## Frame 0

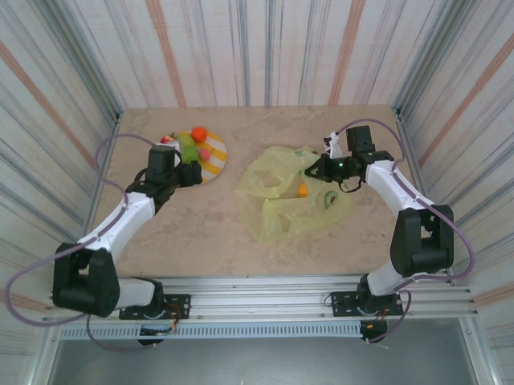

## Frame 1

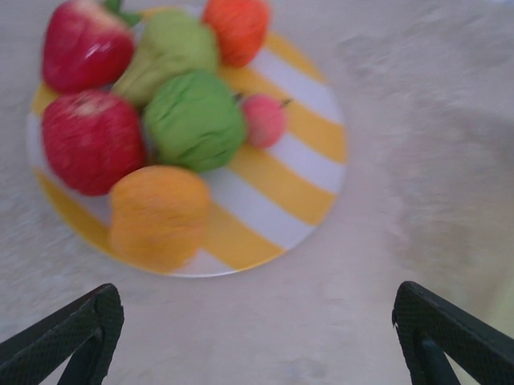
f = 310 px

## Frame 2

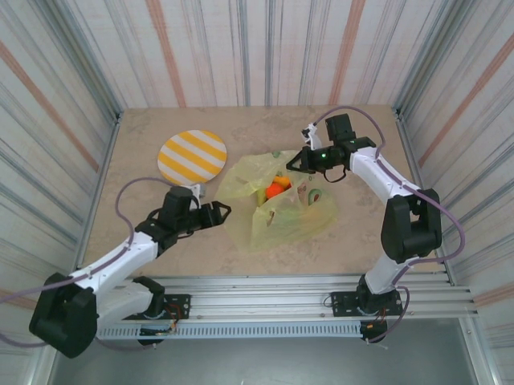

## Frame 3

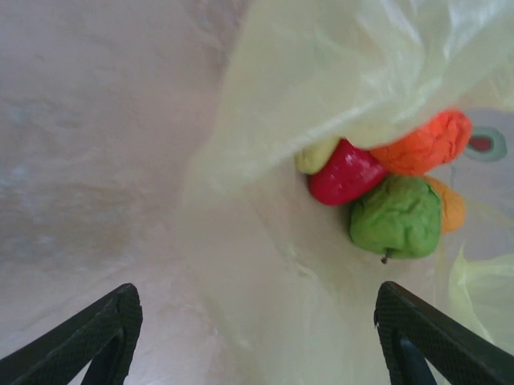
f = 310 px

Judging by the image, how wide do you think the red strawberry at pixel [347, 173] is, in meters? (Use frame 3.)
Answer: 0.053 m
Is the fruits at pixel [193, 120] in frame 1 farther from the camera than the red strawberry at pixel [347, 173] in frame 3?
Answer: nope
